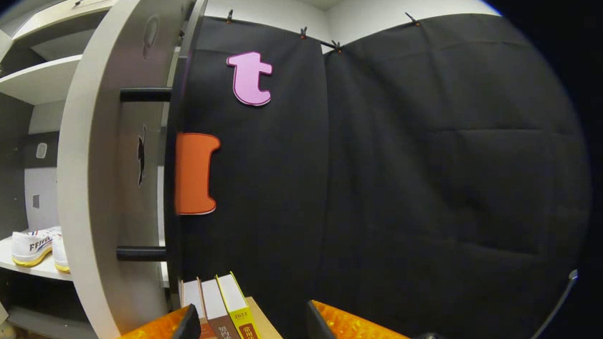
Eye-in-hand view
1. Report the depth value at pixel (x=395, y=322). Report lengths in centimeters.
around 64 centimeters
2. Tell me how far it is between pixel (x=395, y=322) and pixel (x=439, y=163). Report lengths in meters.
around 0.66 meters
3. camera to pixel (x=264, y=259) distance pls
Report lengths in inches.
around 32 inches
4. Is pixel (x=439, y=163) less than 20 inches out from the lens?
no
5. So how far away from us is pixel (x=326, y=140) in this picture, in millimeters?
around 993 millimeters
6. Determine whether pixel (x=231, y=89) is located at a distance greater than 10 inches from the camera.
yes
